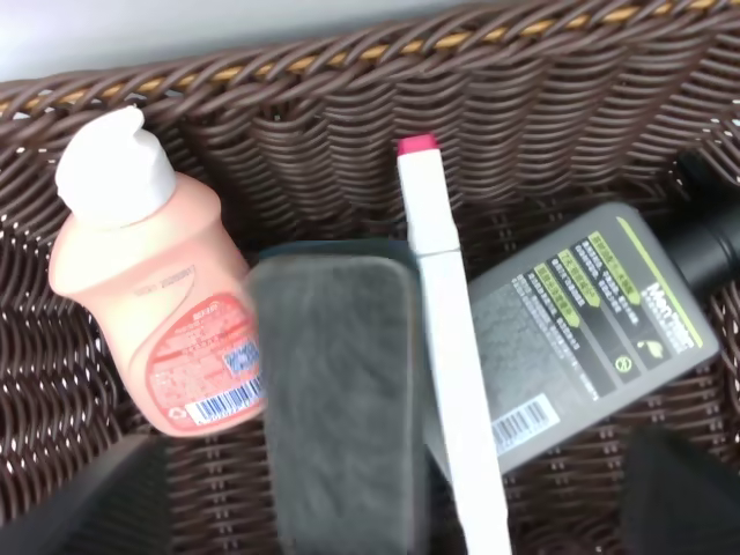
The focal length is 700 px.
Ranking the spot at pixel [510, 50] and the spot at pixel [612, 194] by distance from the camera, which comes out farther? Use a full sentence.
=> In terms of distance to the camera, between the spot at pixel [510, 50] and the spot at pixel [612, 194] the larger belongs to the spot at pixel [612, 194].
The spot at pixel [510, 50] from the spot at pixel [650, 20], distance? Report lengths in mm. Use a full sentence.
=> Taking depth into account, the spot at pixel [510, 50] and the spot at pixel [650, 20] are 43 mm apart.
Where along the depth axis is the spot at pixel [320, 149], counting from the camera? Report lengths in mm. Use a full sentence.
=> The spot at pixel [320, 149] has a depth from the camera of 247 mm.
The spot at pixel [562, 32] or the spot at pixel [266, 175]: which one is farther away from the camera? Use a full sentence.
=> Of the spot at pixel [562, 32] and the spot at pixel [266, 175], the more remote from the camera is the spot at pixel [266, 175].
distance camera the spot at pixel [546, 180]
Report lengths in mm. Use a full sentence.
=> The spot at pixel [546, 180] sits 275 mm from the camera.
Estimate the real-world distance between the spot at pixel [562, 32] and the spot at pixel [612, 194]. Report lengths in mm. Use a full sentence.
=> The spot at pixel [562, 32] and the spot at pixel [612, 194] sit about 84 mm from each other.
